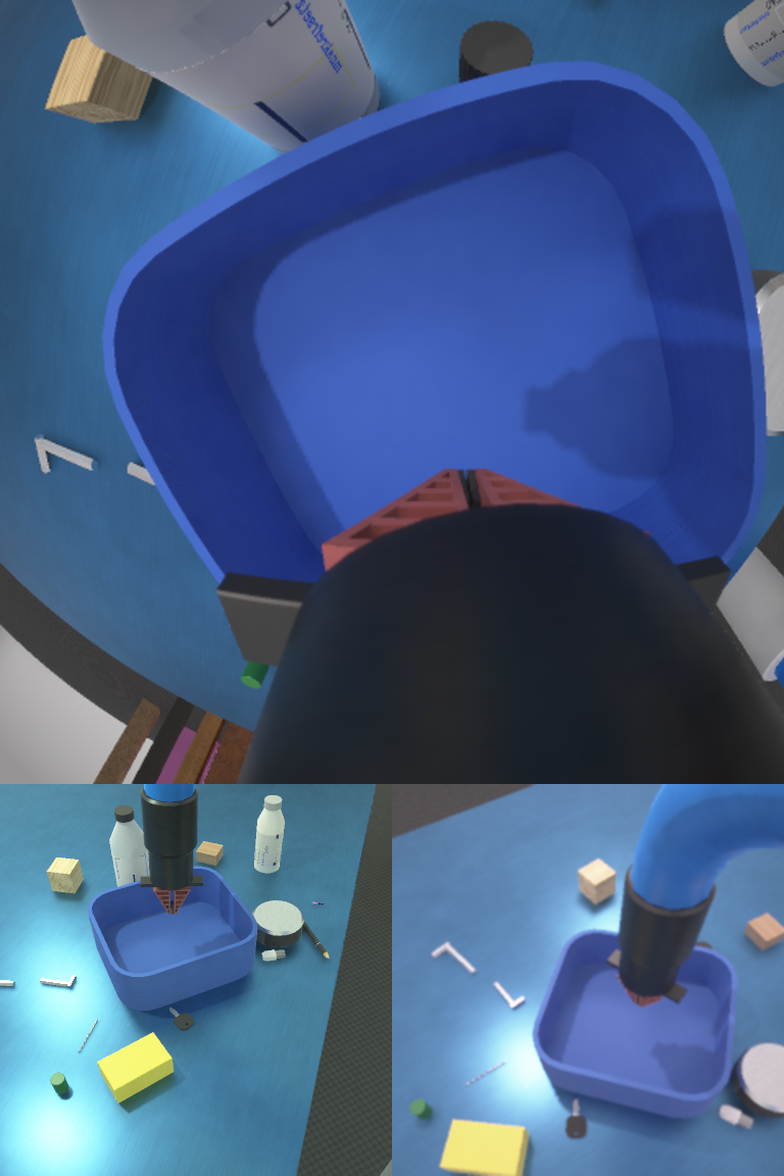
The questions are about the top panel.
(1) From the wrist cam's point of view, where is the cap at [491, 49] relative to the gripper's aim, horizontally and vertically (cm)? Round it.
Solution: Right by 2 centimeters, up by 16 centimeters.
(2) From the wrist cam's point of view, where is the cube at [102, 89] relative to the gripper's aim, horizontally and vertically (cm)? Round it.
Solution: Left by 18 centimeters, up by 17 centimeters.
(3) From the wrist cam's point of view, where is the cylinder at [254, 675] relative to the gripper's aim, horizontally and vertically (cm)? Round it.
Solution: Left by 15 centimeters, down by 23 centimeters.
